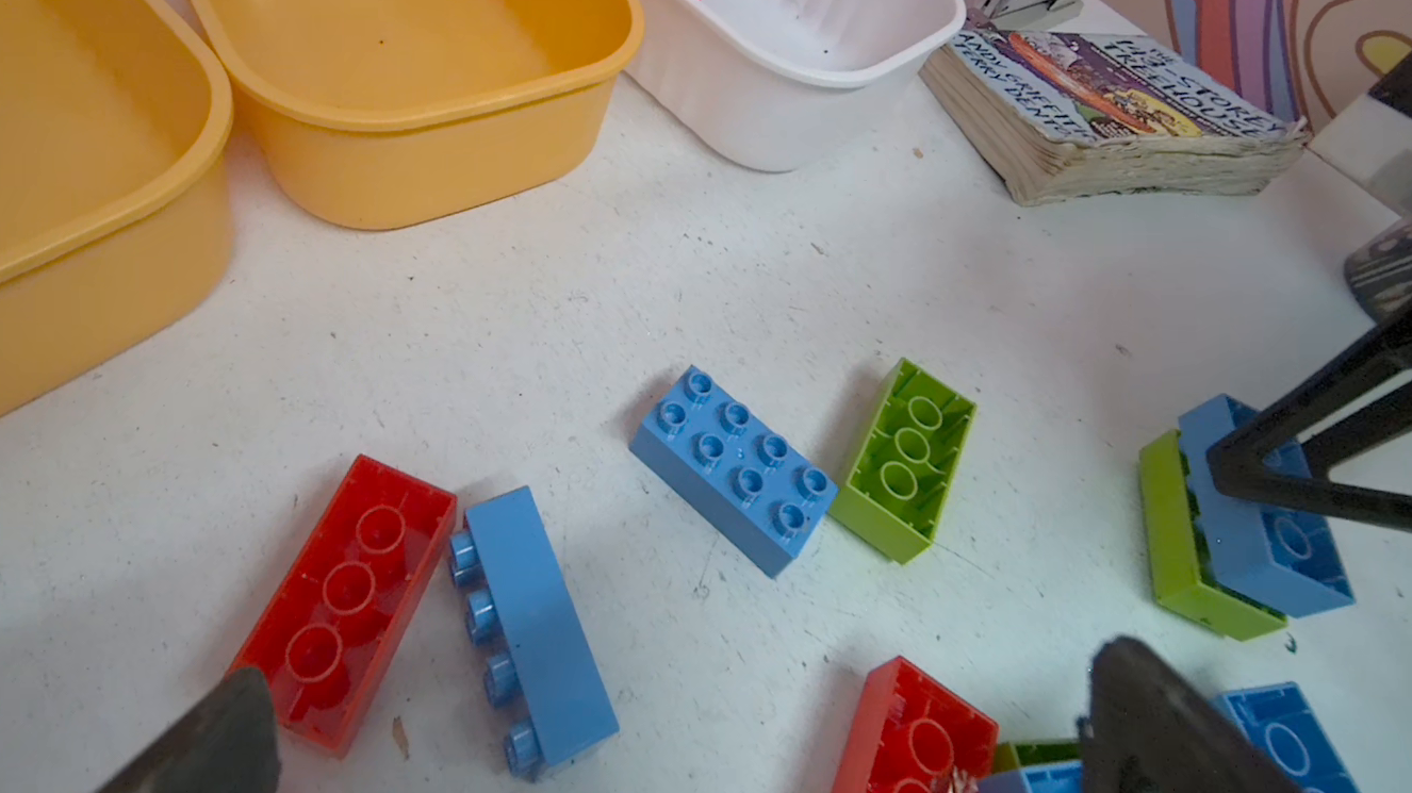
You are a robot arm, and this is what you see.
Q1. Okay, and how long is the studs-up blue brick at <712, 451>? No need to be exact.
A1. 6cm

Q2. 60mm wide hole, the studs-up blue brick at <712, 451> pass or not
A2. yep

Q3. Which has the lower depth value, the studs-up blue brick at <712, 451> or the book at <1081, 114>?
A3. the studs-up blue brick

